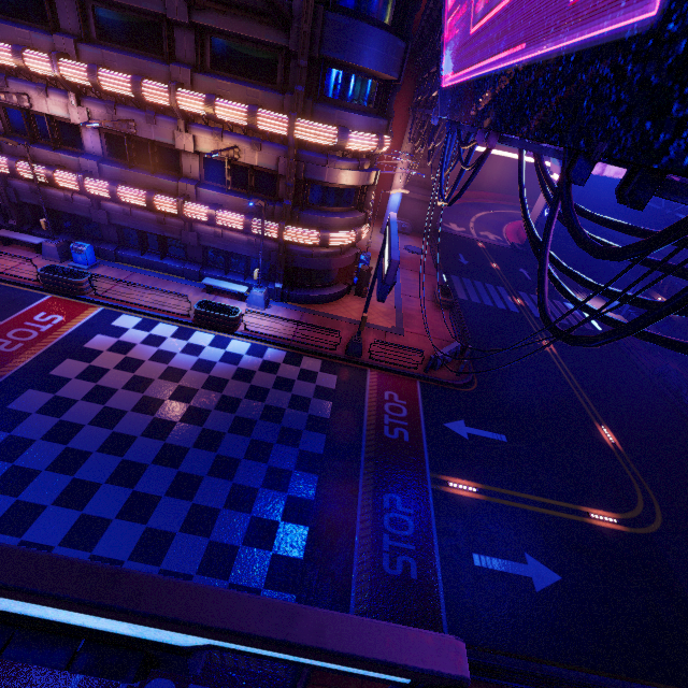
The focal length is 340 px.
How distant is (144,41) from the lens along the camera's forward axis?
49.2 feet

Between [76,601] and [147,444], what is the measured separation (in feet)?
34.2

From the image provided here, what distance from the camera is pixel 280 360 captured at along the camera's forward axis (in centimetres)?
1667

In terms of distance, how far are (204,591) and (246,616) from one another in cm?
39

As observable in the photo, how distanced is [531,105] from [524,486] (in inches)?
527

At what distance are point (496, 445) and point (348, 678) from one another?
1026 centimetres

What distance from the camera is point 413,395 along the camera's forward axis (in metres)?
16.7

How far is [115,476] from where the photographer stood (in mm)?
10688

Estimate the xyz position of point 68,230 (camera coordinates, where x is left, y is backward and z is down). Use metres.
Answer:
(16.29, -20.33, -6.70)

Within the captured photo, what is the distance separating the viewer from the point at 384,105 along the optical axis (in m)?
17.0

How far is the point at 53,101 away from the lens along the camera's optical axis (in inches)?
631

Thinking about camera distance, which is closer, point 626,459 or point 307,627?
point 307,627

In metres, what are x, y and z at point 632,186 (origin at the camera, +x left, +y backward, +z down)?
(-2.38, -2.83, -1.30)

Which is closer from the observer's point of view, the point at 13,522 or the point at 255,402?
the point at 13,522

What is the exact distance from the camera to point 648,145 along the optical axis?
8.69 ft

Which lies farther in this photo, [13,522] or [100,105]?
[100,105]

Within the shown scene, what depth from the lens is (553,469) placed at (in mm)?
14695

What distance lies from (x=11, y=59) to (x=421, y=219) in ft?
106

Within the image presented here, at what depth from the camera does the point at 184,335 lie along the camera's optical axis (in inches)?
656

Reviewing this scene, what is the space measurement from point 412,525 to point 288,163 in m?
16.0

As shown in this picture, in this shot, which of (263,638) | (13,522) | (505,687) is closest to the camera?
(263,638)

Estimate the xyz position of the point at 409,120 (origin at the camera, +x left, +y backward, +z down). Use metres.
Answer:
(-6.02, -31.84, -20.65)

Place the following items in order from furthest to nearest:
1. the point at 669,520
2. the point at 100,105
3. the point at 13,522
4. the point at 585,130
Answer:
the point at 100,105 > the point at 669,520 > the point at 13,522 > the point at 585,130
